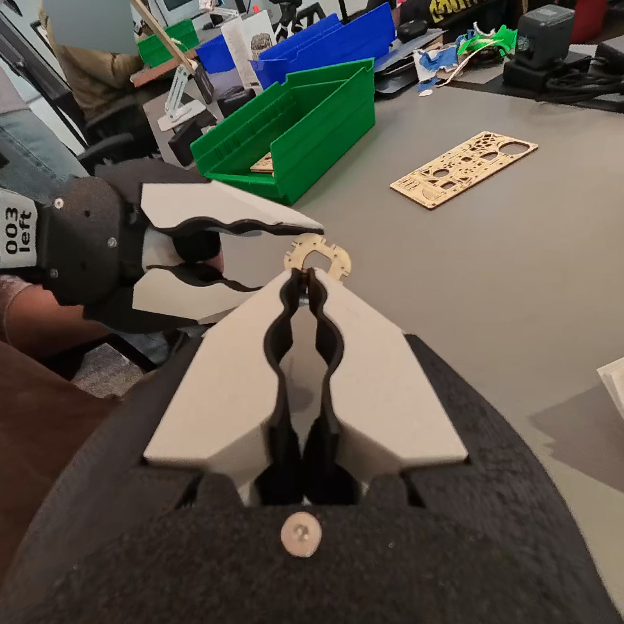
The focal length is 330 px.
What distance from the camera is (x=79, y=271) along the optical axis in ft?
0.605

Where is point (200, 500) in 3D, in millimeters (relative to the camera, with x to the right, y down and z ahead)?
(-19, 33, 58)

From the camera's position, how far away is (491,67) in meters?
0.623

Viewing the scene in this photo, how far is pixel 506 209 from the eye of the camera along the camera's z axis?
0.372 m

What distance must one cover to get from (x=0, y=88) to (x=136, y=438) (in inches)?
34.66

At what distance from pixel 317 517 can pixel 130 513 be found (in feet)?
0.104

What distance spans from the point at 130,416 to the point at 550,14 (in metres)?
0.701

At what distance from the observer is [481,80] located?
600 mm

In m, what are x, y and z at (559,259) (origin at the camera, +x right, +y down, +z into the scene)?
(0.230, -0.049, 0.309)

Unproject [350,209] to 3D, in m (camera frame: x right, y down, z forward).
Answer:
(0.055, -0.147, 0.469)

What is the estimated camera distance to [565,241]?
0.320 m

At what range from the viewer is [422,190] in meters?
0.438

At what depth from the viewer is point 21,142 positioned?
0.638 meters

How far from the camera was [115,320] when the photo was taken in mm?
186

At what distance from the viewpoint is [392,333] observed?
9.6cm

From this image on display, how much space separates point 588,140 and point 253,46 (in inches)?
36.52

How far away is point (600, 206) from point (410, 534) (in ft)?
1.373
